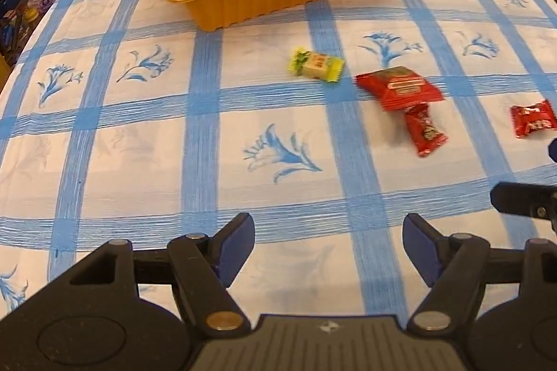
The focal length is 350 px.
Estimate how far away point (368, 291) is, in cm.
21.4
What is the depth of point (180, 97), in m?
0.29
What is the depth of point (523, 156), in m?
0.29
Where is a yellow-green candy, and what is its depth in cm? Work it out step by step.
Position in the image: (317, 65)
Edge pixels: (291, 60), (342, 72)
Size in the image = √((342 − 291)² + (72 − 60)²) = 52 px
Real size ≈ 4.7 cm
Depth = focal length × real size / size in the image = 350 × 4.7 / 52 = 31.6 cm
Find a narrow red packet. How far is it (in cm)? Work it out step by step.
Position in the image: (424, 129)
Edge pixels: (409, 107), (435, 150)
Size in the image = √((435 − 409)² + (150 − 107)²) = 50 px
Real size ≈ 4.1 cm
Depth = focal length × real size / size in the image = 350 × 4.1 / 50 = 28.7 cm
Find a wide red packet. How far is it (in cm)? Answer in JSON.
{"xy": [397, 85], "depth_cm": 26.9}
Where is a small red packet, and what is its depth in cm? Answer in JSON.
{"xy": [534, 117], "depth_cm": 29.4}
